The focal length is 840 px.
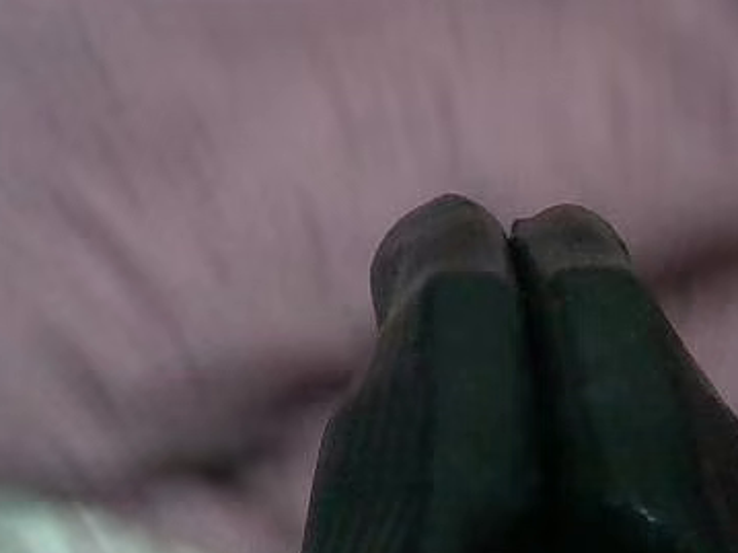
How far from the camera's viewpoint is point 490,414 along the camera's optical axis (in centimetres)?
6.2

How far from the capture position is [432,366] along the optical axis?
0.064m

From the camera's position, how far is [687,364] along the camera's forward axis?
0.221 feet

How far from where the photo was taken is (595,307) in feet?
0.229

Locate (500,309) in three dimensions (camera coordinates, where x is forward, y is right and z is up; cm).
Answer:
(7.1, 1.1, -0.3)

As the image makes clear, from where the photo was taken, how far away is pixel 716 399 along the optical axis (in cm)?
6.6

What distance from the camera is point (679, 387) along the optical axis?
6.3 cm

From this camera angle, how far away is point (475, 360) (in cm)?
6.5

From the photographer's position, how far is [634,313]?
6.9 centimetres

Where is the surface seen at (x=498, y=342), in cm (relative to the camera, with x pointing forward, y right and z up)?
(6.7, 1.0, -0.5)

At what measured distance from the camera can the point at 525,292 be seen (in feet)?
0.256
